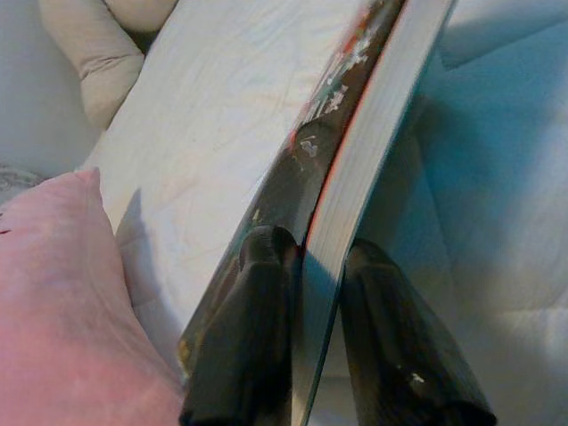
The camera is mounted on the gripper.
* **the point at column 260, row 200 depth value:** 0.14 m
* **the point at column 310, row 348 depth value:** 0.09 m
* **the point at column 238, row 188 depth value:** 0.27 m
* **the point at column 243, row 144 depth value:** 0.30 m
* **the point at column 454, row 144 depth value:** 0.15 m
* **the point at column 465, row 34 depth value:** 0.17 m
